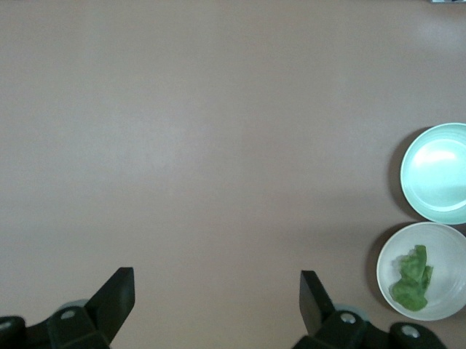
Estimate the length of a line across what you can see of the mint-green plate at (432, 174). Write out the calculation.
True size ≈ 18.3 cm
Opposite edges: (433, 127), (433, 220)
Size in pixels = 220 − 127 = 93 px
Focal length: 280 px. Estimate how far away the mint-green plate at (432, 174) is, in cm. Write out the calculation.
Distance = focal length × true size ÷ size in pixels = 280 × 18.3 ÷ 93 = 55.1 cm
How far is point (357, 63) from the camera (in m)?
0.57
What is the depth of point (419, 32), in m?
0.56
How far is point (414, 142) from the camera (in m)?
0.55
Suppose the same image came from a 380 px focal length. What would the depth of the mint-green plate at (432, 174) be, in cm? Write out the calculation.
Distance = focal length × true size ÷ size in pixels = 380 × 18.3 ÷ 93 = 74.8 cm
